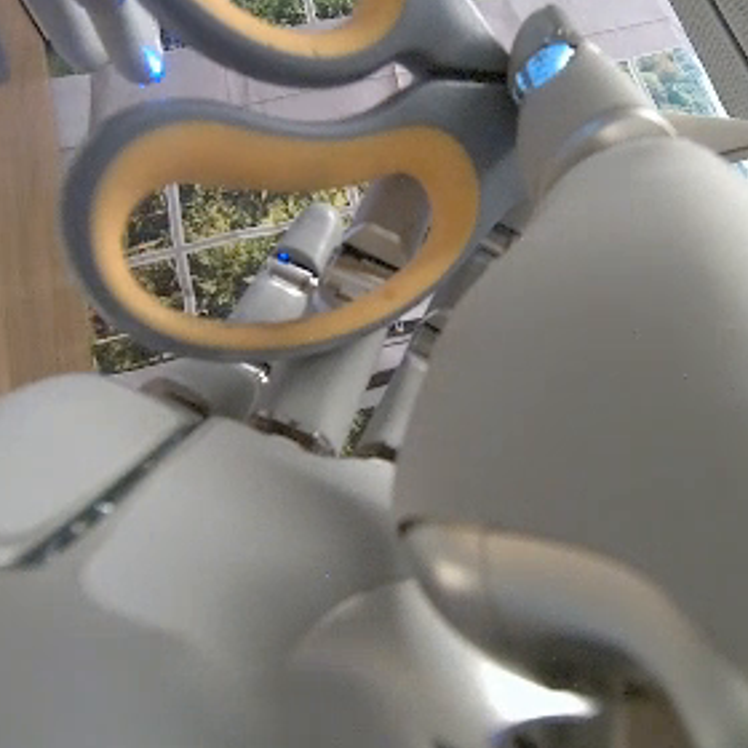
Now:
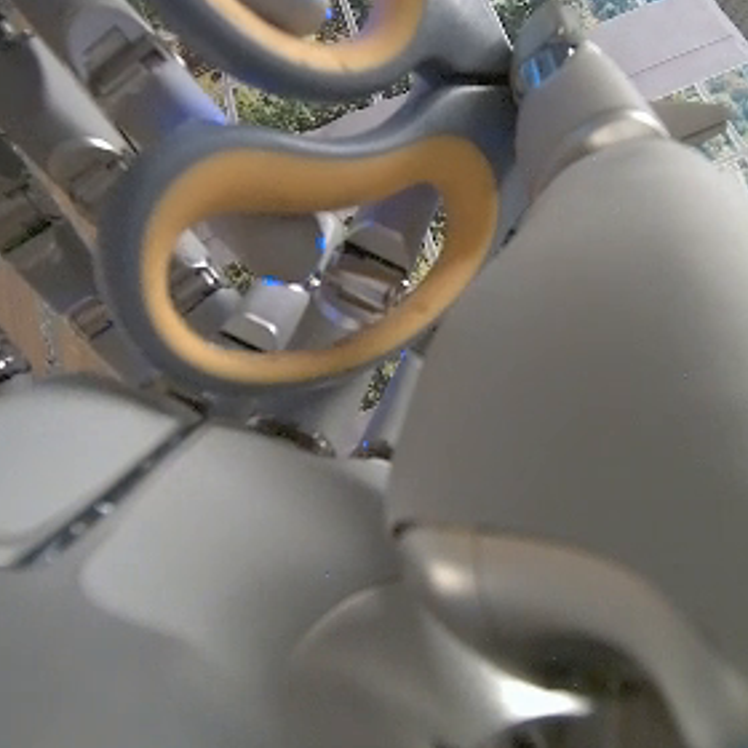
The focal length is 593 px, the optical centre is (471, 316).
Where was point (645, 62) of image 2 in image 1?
[583, 30]
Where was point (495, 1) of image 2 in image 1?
out of view
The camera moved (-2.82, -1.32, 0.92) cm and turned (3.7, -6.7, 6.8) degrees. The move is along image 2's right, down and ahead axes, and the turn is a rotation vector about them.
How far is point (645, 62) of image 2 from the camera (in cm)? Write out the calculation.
Same point in image 1: (583, 30)
Lens distortion: small, but non-square pixels can throw off triangulation
Depth ~ 79.6 cm
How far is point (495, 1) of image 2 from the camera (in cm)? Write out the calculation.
Same point in image 1: out of view, so can't triangulate
Depth ~ 88.0 cm
